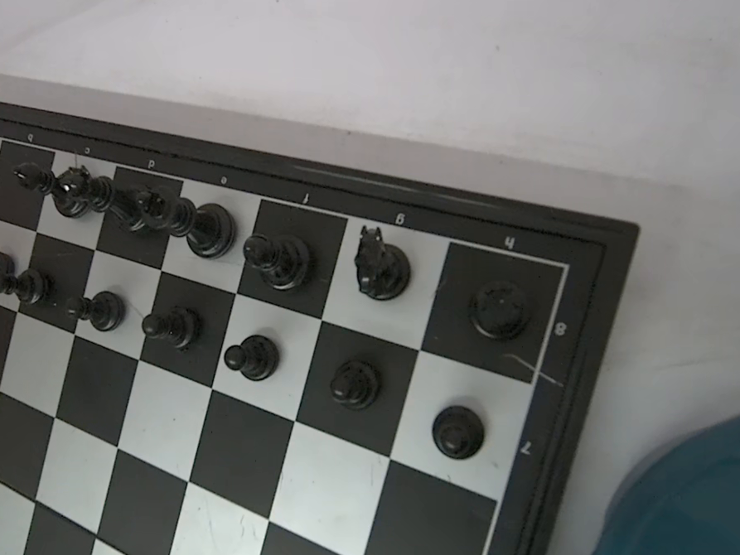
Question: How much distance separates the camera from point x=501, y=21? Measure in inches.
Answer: 8.6 inches.

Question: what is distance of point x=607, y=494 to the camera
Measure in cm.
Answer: 19.1 centimetres.

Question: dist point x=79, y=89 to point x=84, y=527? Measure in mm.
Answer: 194 millimetres.

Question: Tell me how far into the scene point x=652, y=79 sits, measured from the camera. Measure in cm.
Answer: 20.5 centimetres.

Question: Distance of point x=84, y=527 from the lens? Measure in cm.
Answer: 21.0 centimetres.

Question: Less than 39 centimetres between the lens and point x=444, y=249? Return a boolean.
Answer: True

